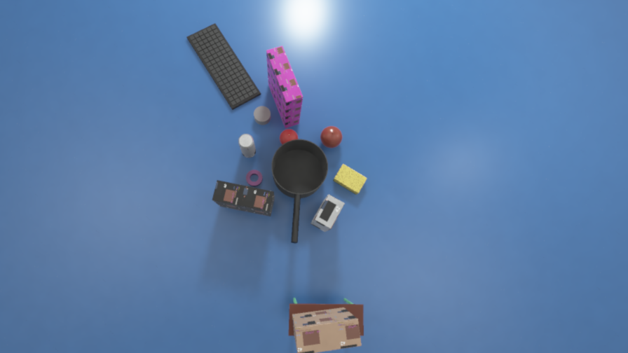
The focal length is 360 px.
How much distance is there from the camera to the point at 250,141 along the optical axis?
1.231 metres

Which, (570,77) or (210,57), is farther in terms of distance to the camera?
(570,77)

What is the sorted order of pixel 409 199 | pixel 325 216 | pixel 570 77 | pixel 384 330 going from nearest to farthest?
pixel 325 216 < pixel 384 330 < pixel 409 199 < pixel 570 77

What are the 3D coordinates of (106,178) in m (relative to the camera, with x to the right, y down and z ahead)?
(-0.753, 0.009, 1.288)

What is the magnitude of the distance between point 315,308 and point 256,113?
0.737 meters

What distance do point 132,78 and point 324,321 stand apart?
3.766 ft

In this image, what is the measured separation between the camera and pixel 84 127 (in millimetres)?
1320

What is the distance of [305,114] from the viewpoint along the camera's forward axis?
141.4cm

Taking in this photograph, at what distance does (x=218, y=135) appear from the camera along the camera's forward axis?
1362 millimetres

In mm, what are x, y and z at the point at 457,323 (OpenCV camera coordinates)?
(524, 536, 1298)

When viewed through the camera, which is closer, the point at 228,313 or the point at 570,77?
the point at 228,313

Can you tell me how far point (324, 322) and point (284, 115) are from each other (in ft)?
2.387

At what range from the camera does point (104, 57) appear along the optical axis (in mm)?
1385

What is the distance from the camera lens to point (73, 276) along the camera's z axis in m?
1.210

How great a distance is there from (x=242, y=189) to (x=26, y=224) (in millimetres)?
772

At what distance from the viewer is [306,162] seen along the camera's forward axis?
136.9 centimetres

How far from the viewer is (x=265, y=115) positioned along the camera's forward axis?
1360 millimetres
